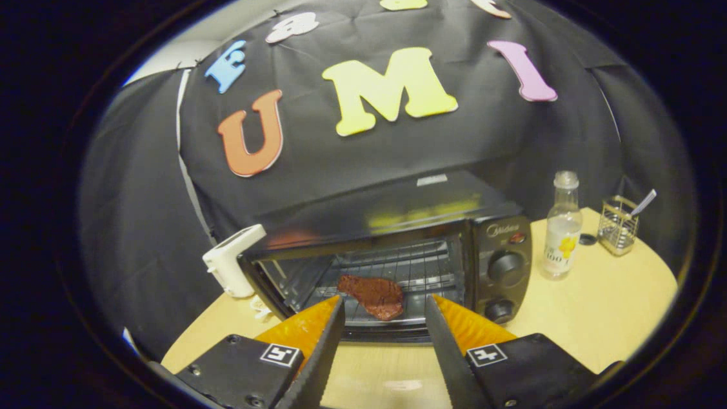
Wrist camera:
Please tell me whether point 259,332 or point 520,159 is farther from the camera.
point 520,159
Could you tell me how far apart point 289,333 and point 259,332 really are? Roughly is fine. Don't use digits.
seventeen inches
In this image, which is closer: point 225,158 or point 289,333?
point 289,333
How much more distant than point 318,340 is point 242,177? Roughly is fine. Don't use digits.
twenty-three inches
How far is it from point 318,340 over to point 520,159? Roughly is fine. Don't use digits.
twenty-five inches
Straight-line distance, point 242,177 to point 225,158? Roughly is fine. Don't use digits.
five inches
How much distance separates the camera from point 340,171? Roughly is fine. Don't use digits.
twenty-three inches
